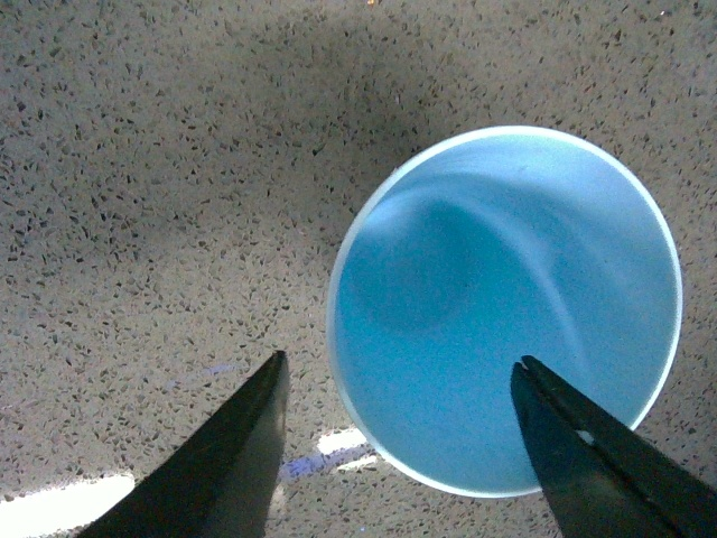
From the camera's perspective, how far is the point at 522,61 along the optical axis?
16.9cm

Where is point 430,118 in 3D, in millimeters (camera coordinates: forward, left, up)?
(167, -27, 59)

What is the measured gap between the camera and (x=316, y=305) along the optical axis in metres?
0.17

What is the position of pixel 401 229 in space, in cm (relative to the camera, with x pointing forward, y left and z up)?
(16.9, -1.6, 1.7)

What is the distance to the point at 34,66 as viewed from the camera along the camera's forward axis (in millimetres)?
147

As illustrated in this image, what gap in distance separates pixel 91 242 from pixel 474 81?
151mm

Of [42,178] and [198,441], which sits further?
[42,178]

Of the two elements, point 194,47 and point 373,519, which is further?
point 373,519

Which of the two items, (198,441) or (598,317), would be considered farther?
(598,317)

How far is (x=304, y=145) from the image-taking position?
6.38 inches

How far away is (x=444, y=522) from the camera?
0.19m

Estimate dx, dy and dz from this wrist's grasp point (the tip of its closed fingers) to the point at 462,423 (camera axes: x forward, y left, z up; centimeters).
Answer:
(1.6, -1.9, -1.8)

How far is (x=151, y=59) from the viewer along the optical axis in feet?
0.50

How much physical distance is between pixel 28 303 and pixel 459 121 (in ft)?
0.55

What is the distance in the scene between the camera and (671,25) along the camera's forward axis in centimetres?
17.6

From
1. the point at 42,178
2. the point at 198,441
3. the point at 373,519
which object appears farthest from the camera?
the point at 373,519

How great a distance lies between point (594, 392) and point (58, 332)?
0.17 meters

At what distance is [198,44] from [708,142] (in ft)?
0.67

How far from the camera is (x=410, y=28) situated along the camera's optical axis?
0.532ft

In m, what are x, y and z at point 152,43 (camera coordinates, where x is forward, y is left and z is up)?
(0.151, 0.070, 0.079)

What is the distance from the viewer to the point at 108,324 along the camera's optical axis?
0.524 ft

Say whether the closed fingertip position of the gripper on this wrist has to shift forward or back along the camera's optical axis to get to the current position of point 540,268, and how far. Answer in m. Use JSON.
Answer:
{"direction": "forward", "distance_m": 0.038}

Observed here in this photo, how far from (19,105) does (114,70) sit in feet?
0.11

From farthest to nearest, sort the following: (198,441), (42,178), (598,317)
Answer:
1. (42,178)
2. (598,317)
3. (198,441)

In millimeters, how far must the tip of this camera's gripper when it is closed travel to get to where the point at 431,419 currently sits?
26

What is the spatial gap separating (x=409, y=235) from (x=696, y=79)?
0.14 metres

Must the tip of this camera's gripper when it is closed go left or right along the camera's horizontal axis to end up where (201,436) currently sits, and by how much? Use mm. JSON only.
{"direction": "left", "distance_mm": 34}
